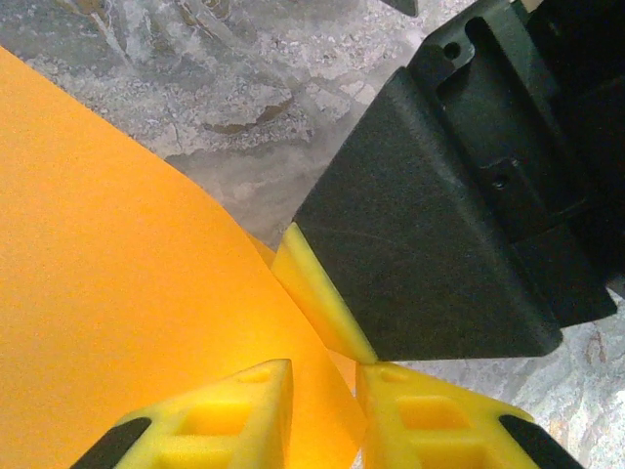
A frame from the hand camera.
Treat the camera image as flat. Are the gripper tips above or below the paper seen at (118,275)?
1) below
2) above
1) below

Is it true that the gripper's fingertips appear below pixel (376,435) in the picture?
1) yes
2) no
2) no

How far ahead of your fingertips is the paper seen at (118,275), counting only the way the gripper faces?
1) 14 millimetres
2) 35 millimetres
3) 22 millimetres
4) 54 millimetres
2) 35 millimetres

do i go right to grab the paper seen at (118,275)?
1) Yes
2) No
2) No

